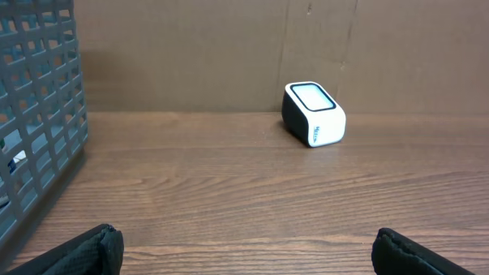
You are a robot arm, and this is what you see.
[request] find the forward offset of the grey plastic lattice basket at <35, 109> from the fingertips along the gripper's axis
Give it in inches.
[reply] about 7.2 inches
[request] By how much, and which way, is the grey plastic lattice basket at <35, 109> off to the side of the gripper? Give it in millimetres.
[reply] left 211 millimetres
